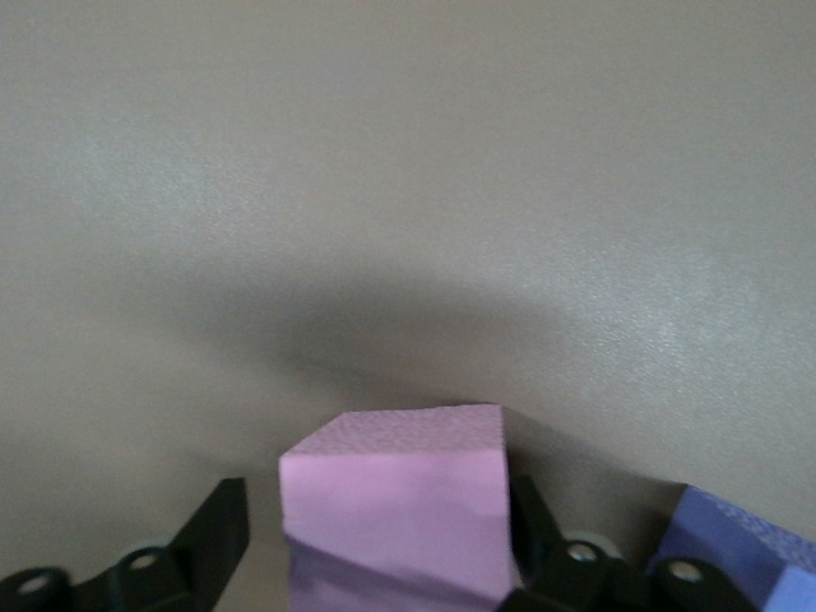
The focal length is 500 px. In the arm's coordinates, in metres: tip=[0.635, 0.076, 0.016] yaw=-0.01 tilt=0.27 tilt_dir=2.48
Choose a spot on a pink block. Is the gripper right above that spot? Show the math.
Pink block: at (395, 494)
Where the gripper would land: (378, 487)
Gap right in the picture ≈ 0.017 m
Gap up in the picture ≈ 0.013 m
Picture right, in the arm's axes = (cos(yaw), sin(yaw)) = (cos(-0.01), sin(-0.01)) = (1.000, -0.010)
Picture up, in the arm's axes = (-sin(yaw), cos(yaw)) = (0.010, 1.000)
Move = gap right × picture right + gap up × picture up = 0.017 × (1.000, -0.010) + 0.013 × (0.010, 1.000) = (0.017, 0.013) m
Target = tip + move = (0.635, 0.076) + (0.017, 0.013) = (0.652, 0.089) m
Distance to move = √(0.017² + 0.013²) = 0.021 m
Lined up (within 0.02 m)? 0.021 ≥ 0.02, so no
